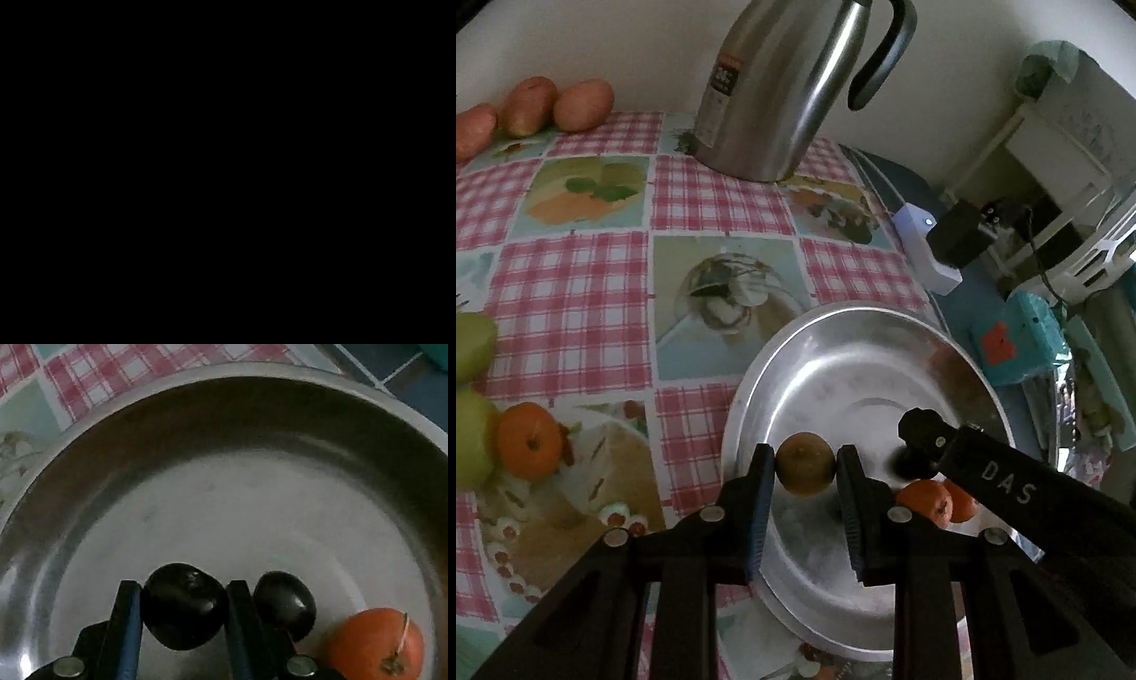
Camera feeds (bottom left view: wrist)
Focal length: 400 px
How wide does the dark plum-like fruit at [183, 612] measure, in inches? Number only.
1.1
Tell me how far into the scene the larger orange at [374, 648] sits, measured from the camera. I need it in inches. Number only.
4.5
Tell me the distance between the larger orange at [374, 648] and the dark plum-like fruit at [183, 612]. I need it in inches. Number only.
2.6
